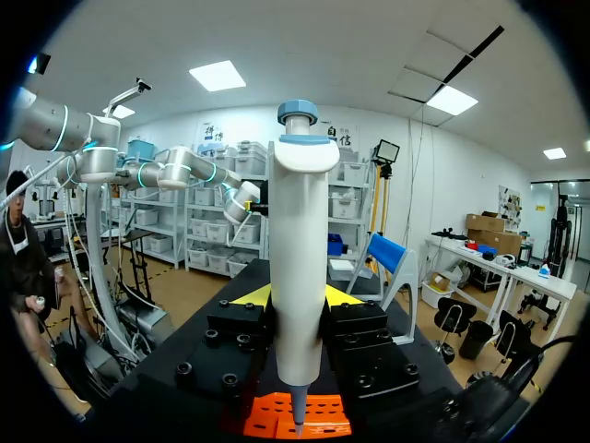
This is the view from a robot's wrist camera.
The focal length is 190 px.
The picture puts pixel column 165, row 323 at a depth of 0.93 m.
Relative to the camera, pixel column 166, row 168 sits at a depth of 0.66 m.
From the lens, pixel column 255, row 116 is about 2.74 m away.
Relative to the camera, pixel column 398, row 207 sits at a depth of 2.60 m.
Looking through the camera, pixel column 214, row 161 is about 2.30 m away.
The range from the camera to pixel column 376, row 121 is 2.57 m.
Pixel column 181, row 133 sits 2.85 m from the camera.
